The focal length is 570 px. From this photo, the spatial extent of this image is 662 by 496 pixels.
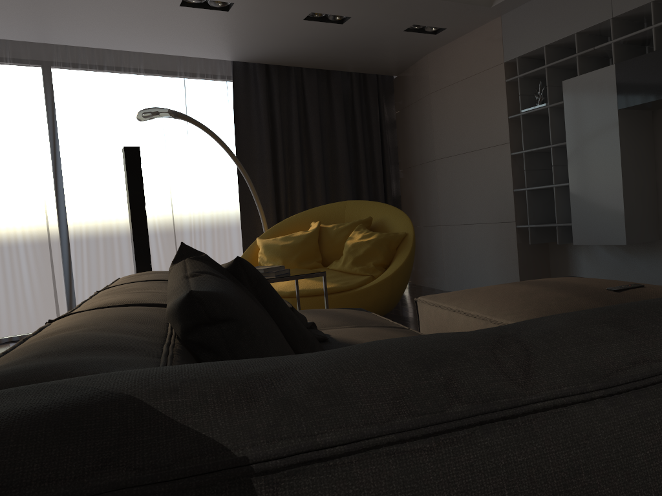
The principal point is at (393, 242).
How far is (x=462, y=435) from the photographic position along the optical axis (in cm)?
44

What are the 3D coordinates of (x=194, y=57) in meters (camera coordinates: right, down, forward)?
(-2.06, -1.92, 5.90)

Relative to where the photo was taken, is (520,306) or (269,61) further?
(269,61)

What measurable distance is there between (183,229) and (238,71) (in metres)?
1.72

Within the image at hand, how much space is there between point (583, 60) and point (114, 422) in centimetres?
449

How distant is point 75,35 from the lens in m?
4.60

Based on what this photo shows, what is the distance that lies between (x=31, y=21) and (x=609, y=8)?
13.9 feet

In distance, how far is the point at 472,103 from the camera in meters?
5.39

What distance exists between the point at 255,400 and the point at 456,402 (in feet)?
0.53

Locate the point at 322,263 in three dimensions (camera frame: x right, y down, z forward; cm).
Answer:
(-58, 17, 461)

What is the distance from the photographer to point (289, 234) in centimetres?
463

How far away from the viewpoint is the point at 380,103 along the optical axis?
6.78 m

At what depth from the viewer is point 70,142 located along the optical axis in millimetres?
5276

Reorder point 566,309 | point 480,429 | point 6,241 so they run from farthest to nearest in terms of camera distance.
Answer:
point 6,241 → point 566,309 → point 480,429

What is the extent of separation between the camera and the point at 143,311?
115 centimetres

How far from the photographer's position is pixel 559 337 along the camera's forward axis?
57cm

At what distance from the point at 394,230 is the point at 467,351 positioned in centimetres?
402

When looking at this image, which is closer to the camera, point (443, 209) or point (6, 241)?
point (6, 241)

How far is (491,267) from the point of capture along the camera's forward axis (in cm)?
537

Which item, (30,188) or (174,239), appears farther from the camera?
(174,239)

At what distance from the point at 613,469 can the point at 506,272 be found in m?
4.80

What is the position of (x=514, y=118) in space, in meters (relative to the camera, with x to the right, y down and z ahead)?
(1.07, -1.09, 5.00)

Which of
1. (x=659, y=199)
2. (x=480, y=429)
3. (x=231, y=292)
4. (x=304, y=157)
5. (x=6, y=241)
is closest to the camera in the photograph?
(x=480, y=429)
